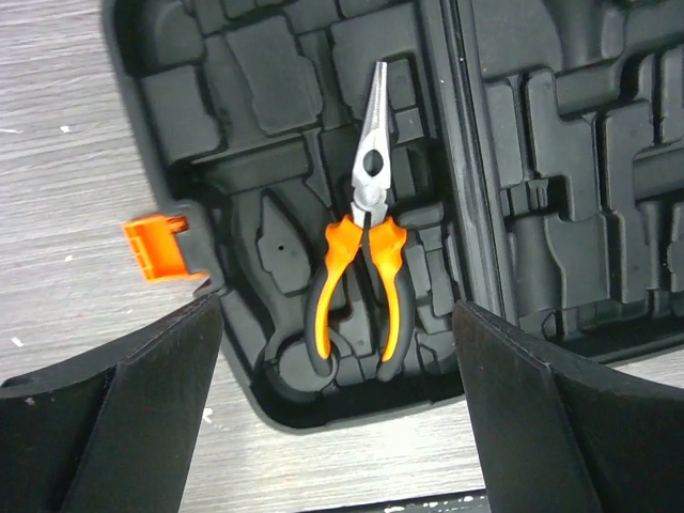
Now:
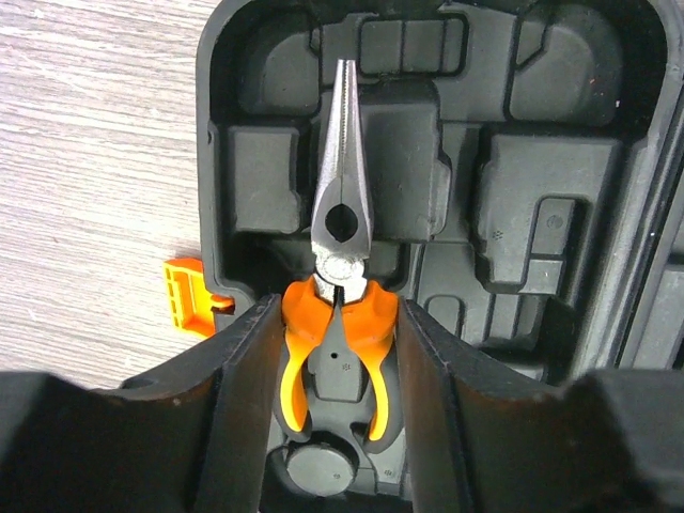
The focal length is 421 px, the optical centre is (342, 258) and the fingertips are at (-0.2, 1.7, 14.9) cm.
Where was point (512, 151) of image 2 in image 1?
[347, 31]
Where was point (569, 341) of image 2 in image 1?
[446, 166]
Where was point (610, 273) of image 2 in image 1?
[445, 96]
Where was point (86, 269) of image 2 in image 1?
[50, 282]
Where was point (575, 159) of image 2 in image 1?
[391, 25]
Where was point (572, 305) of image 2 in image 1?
[435, 136]
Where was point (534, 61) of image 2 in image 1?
out of view
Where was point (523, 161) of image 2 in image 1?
[357, 37]
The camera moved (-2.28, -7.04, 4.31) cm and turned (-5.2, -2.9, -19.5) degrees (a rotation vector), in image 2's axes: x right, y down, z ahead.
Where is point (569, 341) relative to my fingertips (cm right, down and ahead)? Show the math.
In image 1: (446, 166)
Lens distortion: small
Without the rotation = (446, 166) rotated by (5.2, 2.9, 19.5) degrees = (503, 170)
Disparity in y = 170 − 341 = -171 px
Pixels from centre = 170 − 258 = -88 px
Depth = (focal length × move down − pixels from centre × move ahead) ÷ disparity = (421 × (-7.04) − (-88) × 4.31) ÷ (-171) = (-2963.84 − (-379.28)) ÷ (-171) = -2584.56 ÷ (-171) = 15.1 cm
Right of the camera = (x − centre x) × depth ÷ focal length = (569 − 342) × 15.1 ÷ 421 = 8.1 cm
Down from the camera = (y − centre y) × depth ÷ focal length = (341 − 258) × 15.1 ÷ 421 = 3.0 cm
Offset = (right, down, depth) − fingertips = (8.1, 3.0, 15.1) − (-0.2, 1.7, 14.9) = (8.3, 1.3, 0.2) cm
Is that point where the fingertips would close? no
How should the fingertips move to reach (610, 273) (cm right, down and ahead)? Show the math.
In image 1: (445, 96)
Lens distortion: small
Without the rotation = (445, 96) rotated by (5.2, 2.9, 19.5) degrees = (529, 99)
Disparity in y = 99 − 273 = -174 px
Pixels from centre = 99 − 258 = -159 px
Depth = (focal length × move down − pixels from centre × move ahead) ÷ disparity = (421 × (-7.04) − (-159) × 4.31) ÷ (-174) = (-2963.84 − (-685.29)) ÷ (-174) = -2278.55 ÷ (-174) = 13.1 cm
Right of the camera ≈ 8.5 cm
Down from the camera ≈ 0.5 cm
Offset = (right, down, depth) − fingertips = (8.5, 0.5, 13.1) − (-0.2, 1.7, 14.9) = (8.7, -1.2, -1.8) cm
Is that point where the fingertips would close? no
